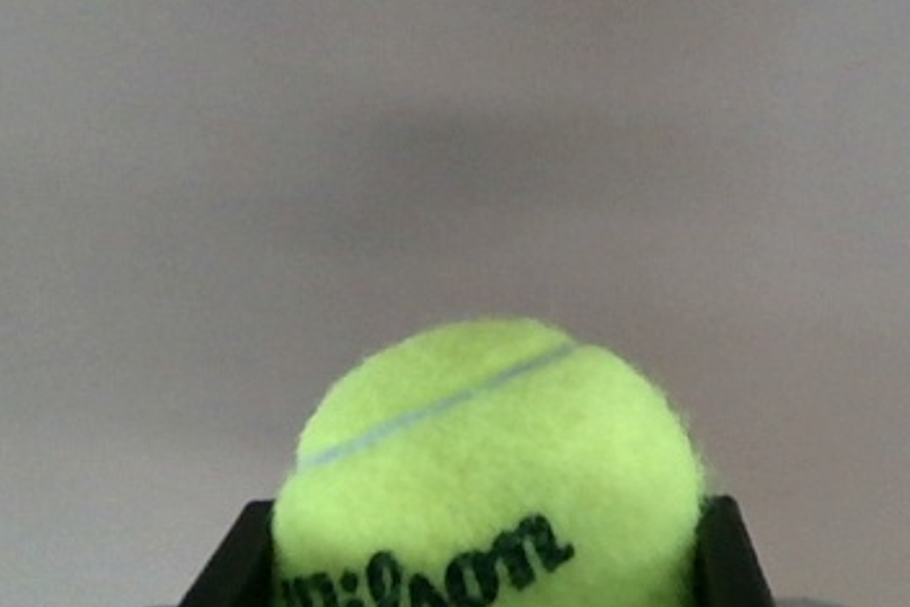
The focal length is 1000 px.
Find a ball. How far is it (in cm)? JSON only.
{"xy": [489, 499], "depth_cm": 12.7}
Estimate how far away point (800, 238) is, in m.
0.357
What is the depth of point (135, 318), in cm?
43.1
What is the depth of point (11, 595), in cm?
50.6
